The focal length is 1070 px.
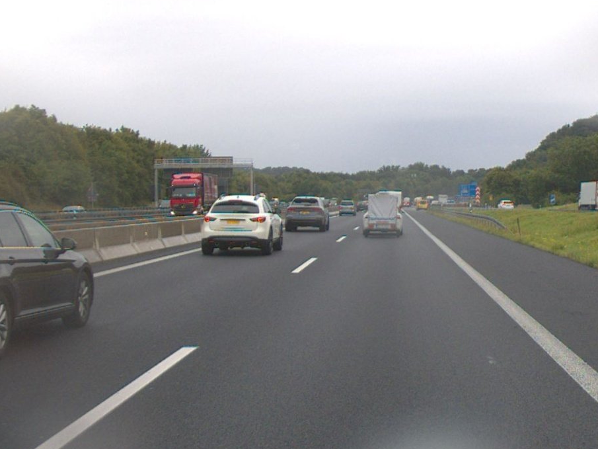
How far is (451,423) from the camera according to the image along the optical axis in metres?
7.51

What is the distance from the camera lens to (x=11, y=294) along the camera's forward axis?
10.6m

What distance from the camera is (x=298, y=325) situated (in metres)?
13.5

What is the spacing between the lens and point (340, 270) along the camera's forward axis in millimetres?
24008

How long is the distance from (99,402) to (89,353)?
270 cm

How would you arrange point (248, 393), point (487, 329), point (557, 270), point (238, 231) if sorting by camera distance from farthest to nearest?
point (238, 231) → point (557, 270) → point (487, 329) → point (248, 393)

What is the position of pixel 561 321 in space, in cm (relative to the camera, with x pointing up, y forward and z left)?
(-123, 1404, -350)

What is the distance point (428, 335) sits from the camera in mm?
12458

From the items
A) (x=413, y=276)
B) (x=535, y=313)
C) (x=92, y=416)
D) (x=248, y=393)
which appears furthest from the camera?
(x=413, y=276)

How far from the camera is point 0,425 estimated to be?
7687mm

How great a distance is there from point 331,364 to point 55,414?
3.05 metres

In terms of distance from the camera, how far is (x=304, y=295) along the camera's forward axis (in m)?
17.9

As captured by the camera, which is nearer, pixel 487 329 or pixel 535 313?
pixel 487 329

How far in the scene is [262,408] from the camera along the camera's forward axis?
8.10m

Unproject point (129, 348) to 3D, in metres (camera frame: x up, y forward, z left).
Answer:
(-1.24, 11.42, 1.76)

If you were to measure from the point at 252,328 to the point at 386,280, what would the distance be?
322 inches

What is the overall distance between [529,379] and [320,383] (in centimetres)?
183

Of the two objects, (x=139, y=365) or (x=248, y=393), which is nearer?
(x=248, y=393)

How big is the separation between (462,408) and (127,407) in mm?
2496

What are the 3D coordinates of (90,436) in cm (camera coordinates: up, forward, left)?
(-129, 709, 133)

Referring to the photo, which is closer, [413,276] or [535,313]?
[535,313]

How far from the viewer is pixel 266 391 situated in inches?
348

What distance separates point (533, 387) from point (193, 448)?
132 inches
